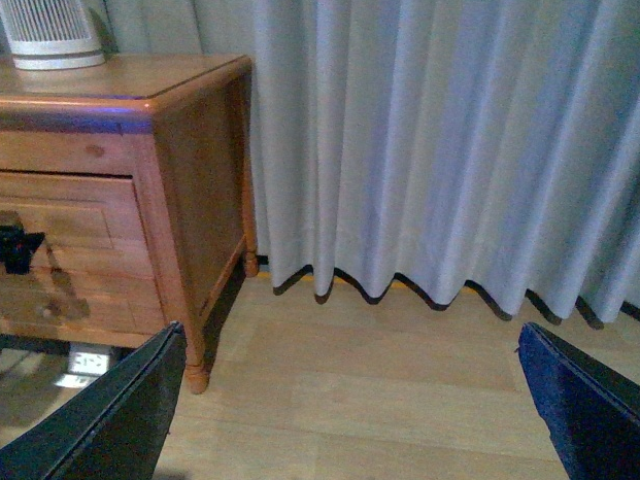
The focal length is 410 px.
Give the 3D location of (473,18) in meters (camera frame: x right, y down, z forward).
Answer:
(0.241, -0.349, 0.646)

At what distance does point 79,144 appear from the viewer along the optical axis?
0.474 metres

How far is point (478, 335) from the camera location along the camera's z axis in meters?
0.863

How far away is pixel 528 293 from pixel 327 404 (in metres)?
0.573

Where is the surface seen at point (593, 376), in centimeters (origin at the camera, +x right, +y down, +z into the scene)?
(5.3, 2.6, 7.9)

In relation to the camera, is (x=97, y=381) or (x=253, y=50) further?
(x=253, y=50)

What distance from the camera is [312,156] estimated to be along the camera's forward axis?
0.826 metres

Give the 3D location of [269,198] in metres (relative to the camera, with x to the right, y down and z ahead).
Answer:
(-0.101, -0.083, 0.823)

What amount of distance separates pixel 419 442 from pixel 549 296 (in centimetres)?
43.2

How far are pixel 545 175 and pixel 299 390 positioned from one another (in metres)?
0.584

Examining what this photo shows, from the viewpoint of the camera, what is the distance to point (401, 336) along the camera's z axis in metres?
0.859

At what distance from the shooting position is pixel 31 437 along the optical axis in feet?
0.209

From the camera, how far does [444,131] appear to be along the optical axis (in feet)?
2.502

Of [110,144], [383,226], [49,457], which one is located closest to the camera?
[49,457]

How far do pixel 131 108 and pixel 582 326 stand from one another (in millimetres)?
950

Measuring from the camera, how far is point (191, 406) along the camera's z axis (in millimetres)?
708

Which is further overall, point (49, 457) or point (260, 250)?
point (260, 250)

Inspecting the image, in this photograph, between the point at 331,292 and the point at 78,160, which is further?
the point at 331,292

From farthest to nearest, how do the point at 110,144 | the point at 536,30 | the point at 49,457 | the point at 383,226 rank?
1. the point at 383,226
2. the point at 536,30
3. the point at 110,144
4. the point at 49,457

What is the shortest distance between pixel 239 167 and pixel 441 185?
16.03 inches

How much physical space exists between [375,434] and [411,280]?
0.438m

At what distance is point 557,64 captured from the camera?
0.659 meters

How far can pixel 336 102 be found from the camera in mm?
727
